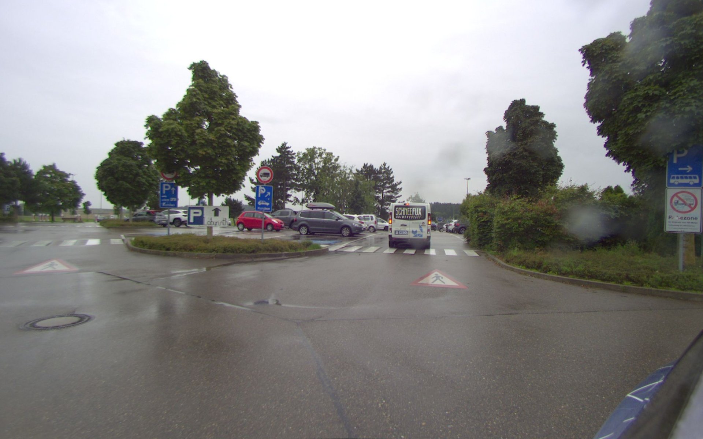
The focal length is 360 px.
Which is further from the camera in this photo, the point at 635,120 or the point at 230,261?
the point at 230,261

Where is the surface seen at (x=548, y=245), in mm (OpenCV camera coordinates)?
(6410, 930, 11561)

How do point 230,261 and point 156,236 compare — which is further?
point 156,236

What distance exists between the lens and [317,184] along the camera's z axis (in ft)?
216

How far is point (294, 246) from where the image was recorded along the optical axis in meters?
12.9

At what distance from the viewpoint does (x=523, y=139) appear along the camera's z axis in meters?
18.0

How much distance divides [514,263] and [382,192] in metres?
61.2

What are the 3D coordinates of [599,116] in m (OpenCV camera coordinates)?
(6.53, -2.47, 9.40)

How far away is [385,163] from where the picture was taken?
70435 mm

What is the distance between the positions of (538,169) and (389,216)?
25.8 ft

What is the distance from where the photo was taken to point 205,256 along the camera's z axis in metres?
11.3

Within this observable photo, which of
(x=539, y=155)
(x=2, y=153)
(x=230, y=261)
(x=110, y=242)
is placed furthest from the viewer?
(x=2, y=153)

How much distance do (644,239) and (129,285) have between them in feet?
51.8

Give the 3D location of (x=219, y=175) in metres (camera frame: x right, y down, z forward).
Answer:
(-5.10, -1.55, 14.54)

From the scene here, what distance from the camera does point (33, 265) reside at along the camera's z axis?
9145 mm

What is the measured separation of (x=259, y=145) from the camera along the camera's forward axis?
14.0 m

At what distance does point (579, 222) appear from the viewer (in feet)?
40.0

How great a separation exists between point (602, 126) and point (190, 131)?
1246 cm

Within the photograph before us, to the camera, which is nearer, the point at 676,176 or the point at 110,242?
the point at 676,176

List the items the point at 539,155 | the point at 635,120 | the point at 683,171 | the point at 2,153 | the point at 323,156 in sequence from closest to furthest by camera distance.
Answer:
1. the point at 683,171
2. the point at 635,120
3. the point at 539,155
4. the point at 2,153
5. the point at 323,156

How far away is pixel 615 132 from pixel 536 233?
3.83 metres

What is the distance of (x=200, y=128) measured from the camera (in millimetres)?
11739

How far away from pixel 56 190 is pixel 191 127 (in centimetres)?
6222
